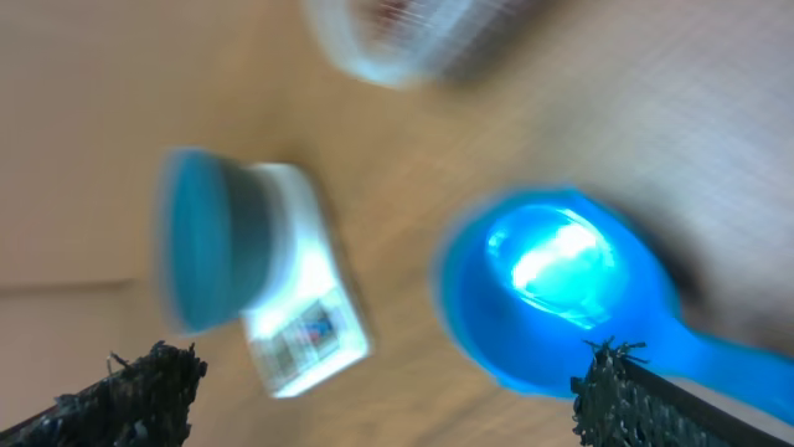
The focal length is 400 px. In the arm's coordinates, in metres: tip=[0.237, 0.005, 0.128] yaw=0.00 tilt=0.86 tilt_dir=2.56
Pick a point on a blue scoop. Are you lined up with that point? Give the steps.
Blue scoop: at (555, 281)
Where the gripper would land if it went straight down: (591, 296)
Offset right in the picture: about -0.017 m
Offset up in the picture: about 0.006 m
Picture right, in the arm's axes = (cos(yaw), sin(yaw)) = (cos(0.00), sin(0.00)) = (1.000, 0.000)
Picture up, in the arm's axes = (-sin(yaw), cos(yaw)) = (0.000, 1.000)
Move = offset right * picture right + offset up * picture up = -0.017 * (1.000, 0.000) + 0.006 * (0.000, 1.000) = (-0.017, 0.006) m
New position = tip + move = (0.237, 0.005) + (-0.017, 0.006) = (0.220, 0.011) m
Distance to move = sqrt((-0.017)^2 + 0.006^2) = 0.018 m
Lined up (within 0.02 m)? 0.018 < 0.02, so yes
